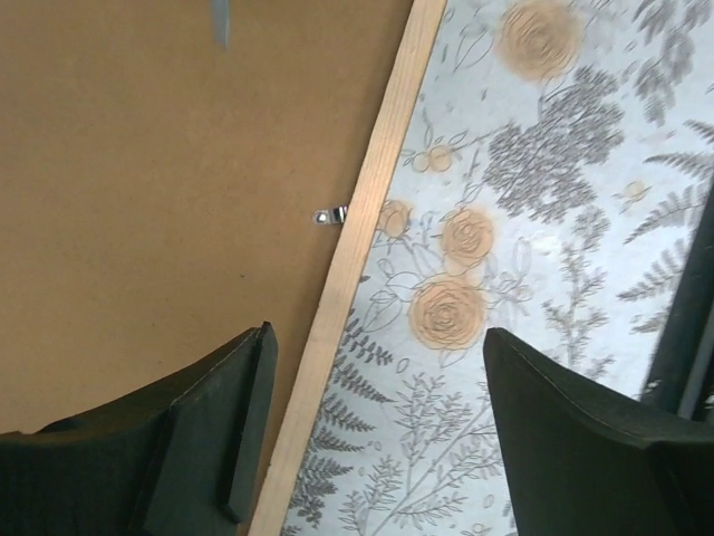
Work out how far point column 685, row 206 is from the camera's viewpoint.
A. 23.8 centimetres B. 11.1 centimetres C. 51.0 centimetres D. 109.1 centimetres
A
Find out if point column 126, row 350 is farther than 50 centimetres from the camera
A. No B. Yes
A
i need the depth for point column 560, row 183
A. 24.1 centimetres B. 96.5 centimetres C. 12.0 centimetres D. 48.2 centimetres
A
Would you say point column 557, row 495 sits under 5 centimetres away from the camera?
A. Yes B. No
B
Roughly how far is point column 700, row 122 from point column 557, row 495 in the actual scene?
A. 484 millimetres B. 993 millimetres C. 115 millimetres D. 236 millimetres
D
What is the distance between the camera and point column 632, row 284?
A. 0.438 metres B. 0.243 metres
B
